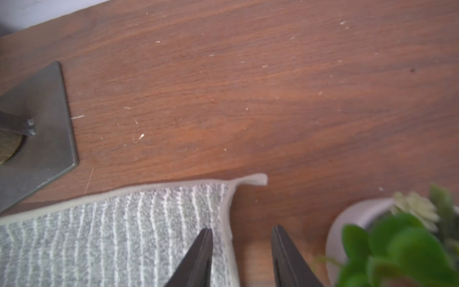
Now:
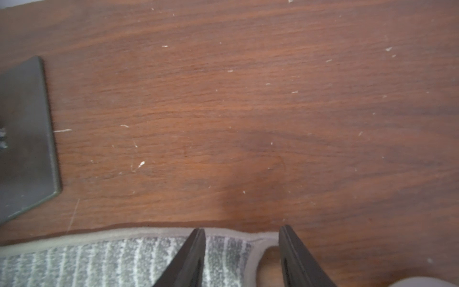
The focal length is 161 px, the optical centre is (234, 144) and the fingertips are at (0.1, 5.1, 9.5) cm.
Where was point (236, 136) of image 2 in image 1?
[217, 106]
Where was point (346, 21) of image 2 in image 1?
[307, 5]
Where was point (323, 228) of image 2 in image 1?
[291, 171]
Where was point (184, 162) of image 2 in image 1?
[176, 131]
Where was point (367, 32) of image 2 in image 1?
[324, 11]
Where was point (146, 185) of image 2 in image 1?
[146, 152]
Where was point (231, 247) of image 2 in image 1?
[212, 189]
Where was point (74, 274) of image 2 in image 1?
[91, 223]
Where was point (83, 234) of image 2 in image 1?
[97, 194]
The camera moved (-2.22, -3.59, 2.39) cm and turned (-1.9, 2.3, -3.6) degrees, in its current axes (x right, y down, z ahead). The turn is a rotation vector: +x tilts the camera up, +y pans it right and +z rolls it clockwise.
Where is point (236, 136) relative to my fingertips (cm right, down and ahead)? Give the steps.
Same point in image 1: (217, 106)
Lens distortion: small
Corrected for the turn = (217, 106) rotated by (1.9, -2.3, 3.6) degrees = (213, 99)
Disparity in y = 99 - 136 = -37 px
Pixels from centre = 99 - 144 = -45 px
Depth = (focal length * move down - pixels from centre * move ahead) / disparity = (161 * (-3.59) - (-45) * 2.39) / (-37) = (-577.99 - (-107.55)) / (-37) = -470.44 / (-37) = 12.7 cm
Right of the camera = (x - centre x) * depth / focal length = (236 - 234) * 12.7 / 161 = 0.2 cm
Down from the camera = (y - centre y) * depth / focal length = (136 - 144) * 12.7 / 161 = -0.6 cm
Offset = (right, down, depth) - fingertips = (0.2, -0.6, 12.7) - (0.1, 5.1, 9.5) = (0.1, -5.7, 3.2) cm
Would closing now pinch that exact spot? no
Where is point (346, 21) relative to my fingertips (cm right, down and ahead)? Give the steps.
Same point in image 1: (307, 5)
Lens distortion: small
Corrected for the turn = (307, 5) rotated by (1.9, -2.3, 3.6) degrees = (310, 3)
Disparity in x = 310 - 346 = -36 px
Pixels from centre = 310 - 234 = 76 px
Depth = (focal length * move right - pixels from centre * move ahead) / disparity = (161 * (-2.22) - 76 * 2.39) / (-36) = (-357.42 - 181.64) / (-36) = -539.06 / (-36) = 15.0 cm
Right of the camera ~ 10.5 cm
Down from the camera ~ -10.7 cm
Offset = (right, down, depth) - fingertips = (10.5, -10.7, 15.0) - (0.1, 5.1, 9.5) = (10.4, -15.8, 5.5) cm
Would closing now pinch that exact spot? no
